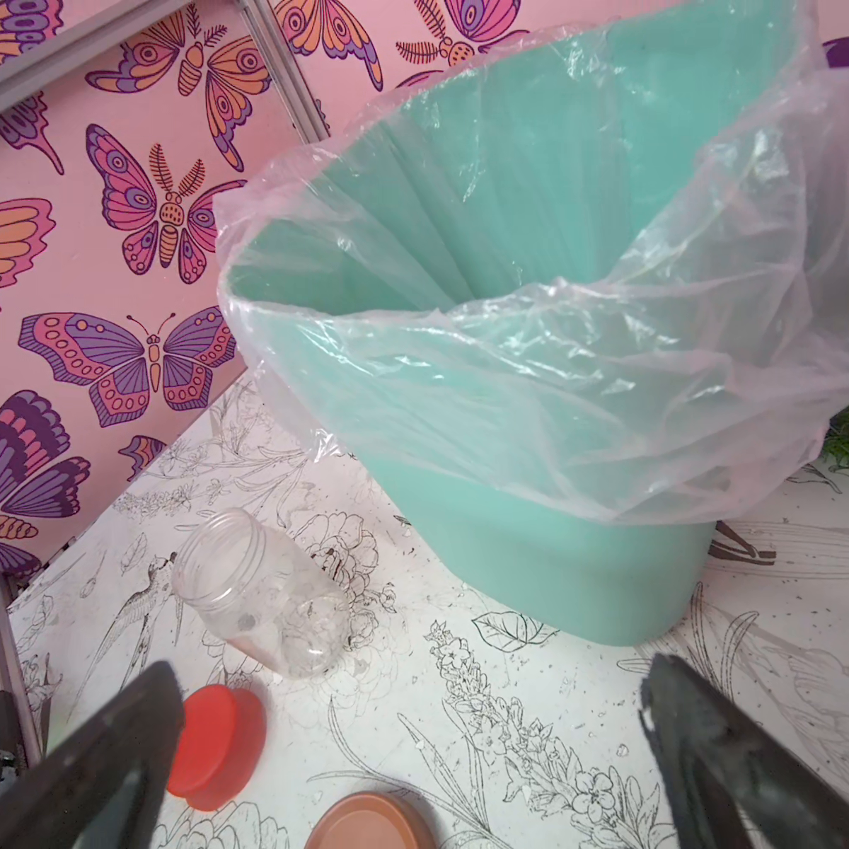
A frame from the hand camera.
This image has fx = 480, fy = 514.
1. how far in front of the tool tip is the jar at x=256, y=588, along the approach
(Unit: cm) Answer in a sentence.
It's 15.8cm.
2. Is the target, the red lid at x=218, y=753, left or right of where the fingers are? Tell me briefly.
From what I can see, left.
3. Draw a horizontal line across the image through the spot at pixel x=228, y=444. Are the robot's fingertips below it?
Yes.
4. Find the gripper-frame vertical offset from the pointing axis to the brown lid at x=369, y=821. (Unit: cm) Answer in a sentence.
Moving 23.0cm down aligns it.
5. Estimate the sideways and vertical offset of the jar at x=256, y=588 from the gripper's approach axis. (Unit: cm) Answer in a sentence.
Shift 9.9cm left and 13.4cm down.
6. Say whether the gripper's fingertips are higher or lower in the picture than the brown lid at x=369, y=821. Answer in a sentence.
The gripper's fingertips are higher in the picture.
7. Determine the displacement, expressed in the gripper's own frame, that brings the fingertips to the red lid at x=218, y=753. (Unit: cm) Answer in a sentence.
Move 13.3cm left, 24.9cm down and 13.2cm forward.
